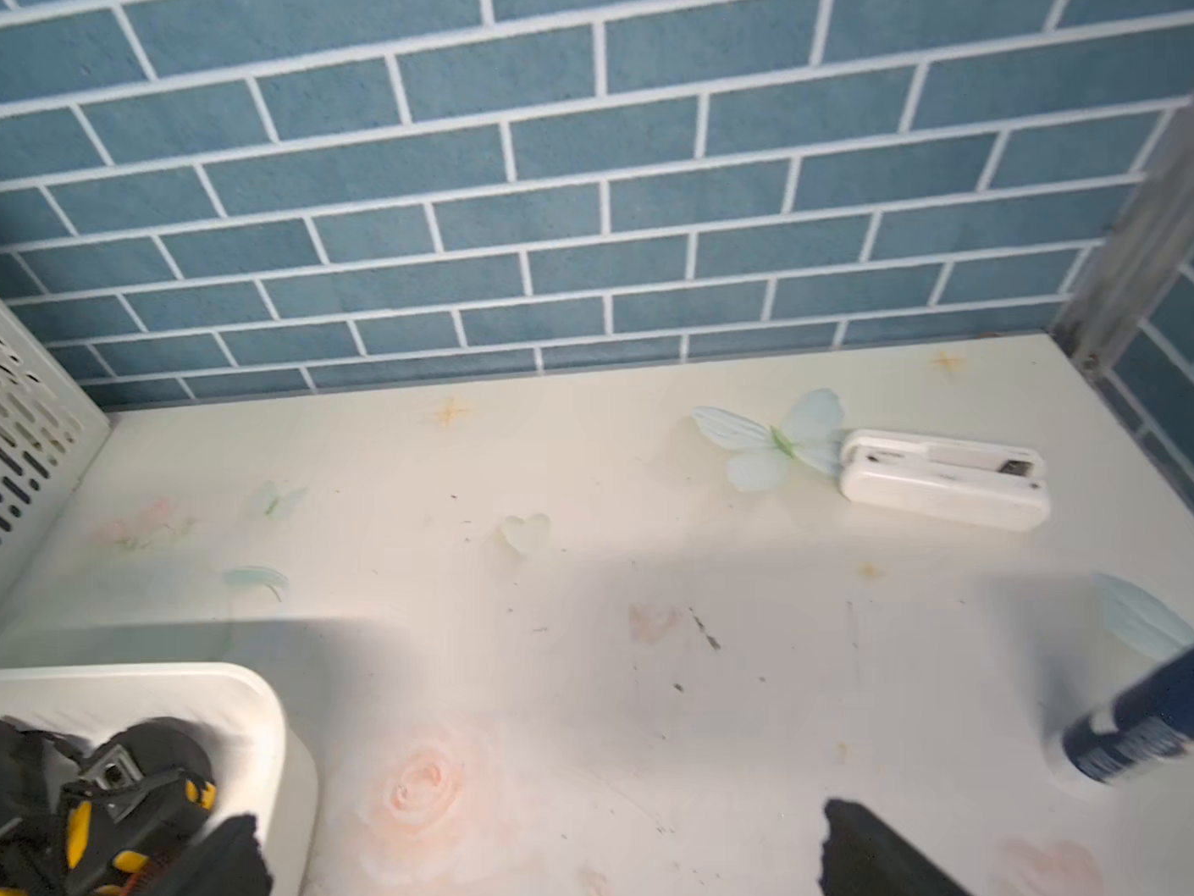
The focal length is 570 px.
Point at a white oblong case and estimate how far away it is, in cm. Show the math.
Position in the image: (943, 480)
Endpoints: (940, 519), (950, 439)
Size in the image = √((950 - 940)² + (519 - 439)²) = 81 px
Actual size ≈ 4.6 cm
Depth = focal length × actual size / size in the image = 570 × 4.6 / 81 = 32.4 cm
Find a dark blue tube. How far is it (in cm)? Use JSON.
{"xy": [1177, 718], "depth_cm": 21.0}
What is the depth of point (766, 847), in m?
0.263
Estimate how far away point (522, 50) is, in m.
0.345
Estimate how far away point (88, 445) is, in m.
0.488
